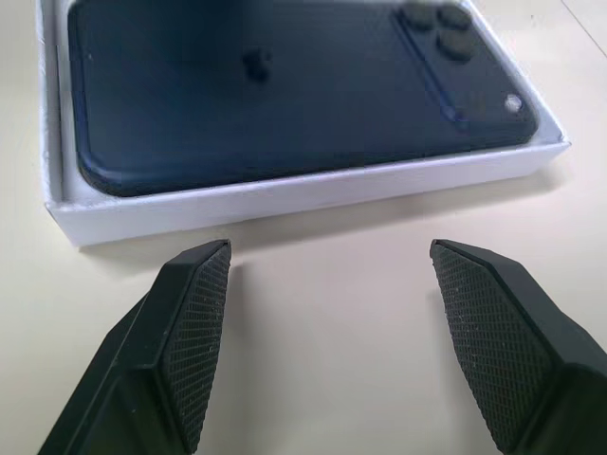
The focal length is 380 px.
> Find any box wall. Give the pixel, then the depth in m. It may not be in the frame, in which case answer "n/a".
285,200, 0.11 m
